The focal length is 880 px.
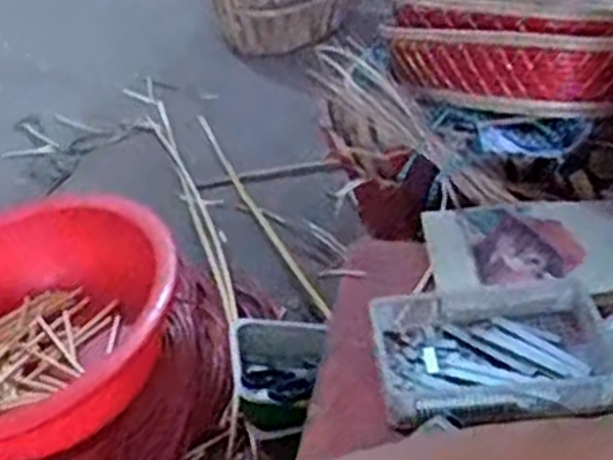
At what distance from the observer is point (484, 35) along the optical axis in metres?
1.251

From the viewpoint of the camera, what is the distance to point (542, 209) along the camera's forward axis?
121.7 cm

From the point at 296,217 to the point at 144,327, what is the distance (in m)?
0.571

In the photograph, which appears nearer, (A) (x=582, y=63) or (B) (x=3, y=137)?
(A) (x=582, y=63)

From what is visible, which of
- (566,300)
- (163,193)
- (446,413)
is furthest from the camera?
(163,193)

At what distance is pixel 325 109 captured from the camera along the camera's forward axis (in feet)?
4.674

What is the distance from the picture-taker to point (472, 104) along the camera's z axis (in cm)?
133.0

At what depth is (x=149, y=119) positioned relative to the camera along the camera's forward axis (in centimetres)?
201.3

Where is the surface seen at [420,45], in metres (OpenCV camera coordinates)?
(0.167, -0.273, 1.317)

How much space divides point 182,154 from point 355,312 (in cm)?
99.6

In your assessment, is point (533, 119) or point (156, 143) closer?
point (533, 119)

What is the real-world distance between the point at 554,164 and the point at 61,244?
2.390ft

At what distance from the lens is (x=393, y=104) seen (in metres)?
1.269

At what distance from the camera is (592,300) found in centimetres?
103.4

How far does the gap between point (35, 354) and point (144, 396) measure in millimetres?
215

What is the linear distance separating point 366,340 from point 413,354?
60mm

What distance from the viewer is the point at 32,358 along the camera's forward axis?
1.199 metres

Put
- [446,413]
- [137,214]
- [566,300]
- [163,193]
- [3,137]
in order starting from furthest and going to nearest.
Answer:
[3,137], [163,193], [137,214], [566,300], [446,413]

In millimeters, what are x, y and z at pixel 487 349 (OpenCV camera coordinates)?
(203, 134, 1000)

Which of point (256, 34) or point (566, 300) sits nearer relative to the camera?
point (566, 300)

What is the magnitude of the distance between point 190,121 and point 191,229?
36.1 centimetres

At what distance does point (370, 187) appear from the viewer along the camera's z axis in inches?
56.96

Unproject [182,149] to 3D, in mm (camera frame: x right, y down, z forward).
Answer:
(-270, -174, 1906)
